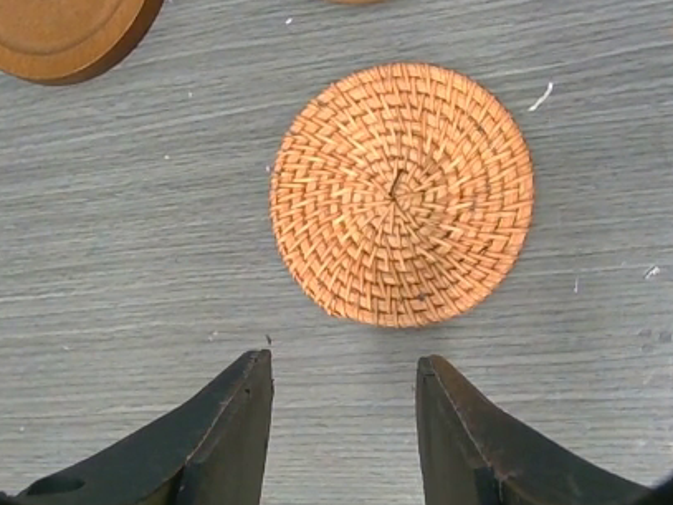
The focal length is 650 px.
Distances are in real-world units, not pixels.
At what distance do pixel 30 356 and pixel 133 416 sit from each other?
5.8cm

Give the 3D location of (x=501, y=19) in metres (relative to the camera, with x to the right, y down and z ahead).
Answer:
(0.060, -0.084, 0.237)

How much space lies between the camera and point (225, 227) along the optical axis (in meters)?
0.267

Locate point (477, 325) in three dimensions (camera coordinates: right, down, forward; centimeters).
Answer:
(5.2, 2.7, 23.8)

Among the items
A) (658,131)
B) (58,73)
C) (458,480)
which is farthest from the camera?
(58,73)

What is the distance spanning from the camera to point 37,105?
29.3cm

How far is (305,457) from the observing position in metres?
0.257

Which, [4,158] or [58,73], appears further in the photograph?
[4,158]

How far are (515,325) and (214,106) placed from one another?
0.483ft

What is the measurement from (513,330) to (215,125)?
143 millimetres

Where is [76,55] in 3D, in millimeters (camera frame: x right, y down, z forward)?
(-107, -81, 275)

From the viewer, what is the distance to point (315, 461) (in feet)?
0.839

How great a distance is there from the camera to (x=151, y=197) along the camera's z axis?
277 millimetres

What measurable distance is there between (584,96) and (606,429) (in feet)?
0.387

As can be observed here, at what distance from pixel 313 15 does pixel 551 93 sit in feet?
0.314

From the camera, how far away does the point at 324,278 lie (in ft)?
0.816

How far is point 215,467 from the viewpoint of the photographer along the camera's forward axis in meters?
0.088

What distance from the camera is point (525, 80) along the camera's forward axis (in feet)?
0.770

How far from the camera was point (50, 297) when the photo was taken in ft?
0.954

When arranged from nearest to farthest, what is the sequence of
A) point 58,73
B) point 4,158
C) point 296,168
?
point 296,168 < point 58,73 < point 4,158

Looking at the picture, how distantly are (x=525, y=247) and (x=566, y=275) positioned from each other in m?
0.018

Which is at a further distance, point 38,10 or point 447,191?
point 38,10

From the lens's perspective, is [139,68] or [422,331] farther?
[139,68]
